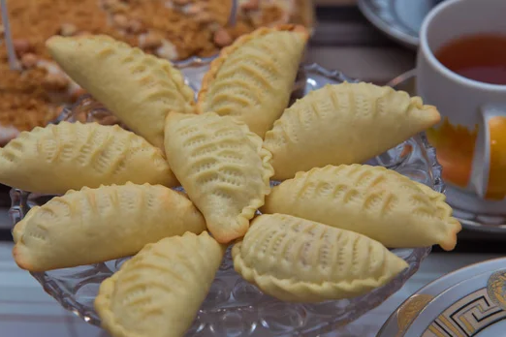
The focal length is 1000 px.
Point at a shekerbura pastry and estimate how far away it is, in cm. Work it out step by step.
Position in the image: (369, 205)
Edge pixels: (272, 188), (458, 223)
Size in pixels = √((458 - 272)² + (223 - 188)²) = 189 px
Actual size ≈ 9.2 cm
Distance from the camera = focal length × actual size / size in pixels = 1000 × 9.2 / 189 = 48.7 cm
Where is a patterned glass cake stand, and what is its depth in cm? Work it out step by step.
Position in the image: (234, 301)
Edge pixels: (65, 307), (428, 249)
Size in pixels = √((428 - 65)² + (307 - 249)²) = 368 px
Actual size ≈ 18.3 cm
Distance from the camera = focal length × actual size / size in pixels = 1000 × 18.3 / 368 = 49.7 cm
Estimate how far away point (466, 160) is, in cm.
59.8
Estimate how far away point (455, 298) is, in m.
0.520
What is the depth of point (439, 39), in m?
0.627
